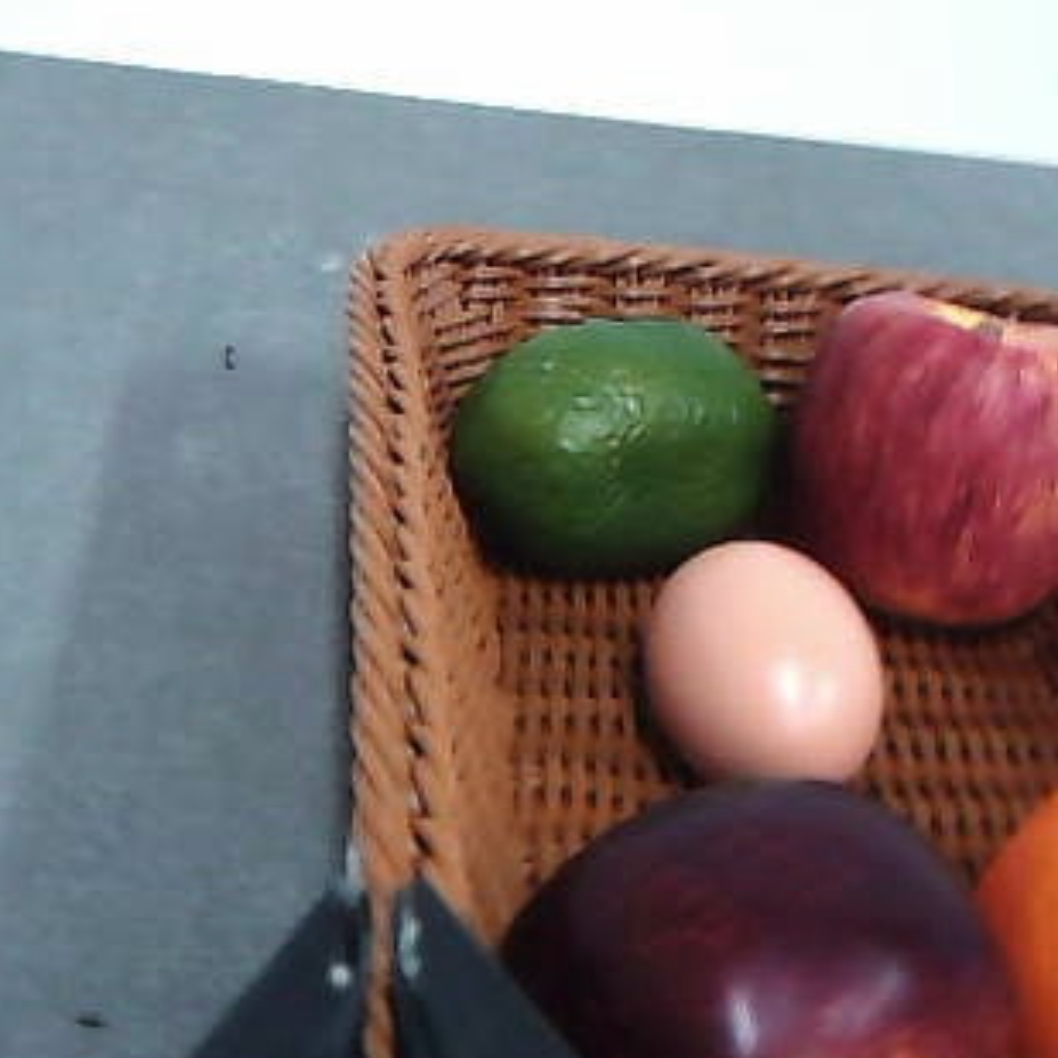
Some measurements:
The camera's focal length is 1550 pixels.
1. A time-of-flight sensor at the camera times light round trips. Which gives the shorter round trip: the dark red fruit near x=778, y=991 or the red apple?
the dark red fruit
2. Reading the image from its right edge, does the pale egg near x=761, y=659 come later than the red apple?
yes
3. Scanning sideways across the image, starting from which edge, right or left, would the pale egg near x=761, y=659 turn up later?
left
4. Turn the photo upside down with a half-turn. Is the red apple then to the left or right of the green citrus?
left
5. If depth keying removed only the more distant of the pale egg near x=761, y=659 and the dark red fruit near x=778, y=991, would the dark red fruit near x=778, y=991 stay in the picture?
yes
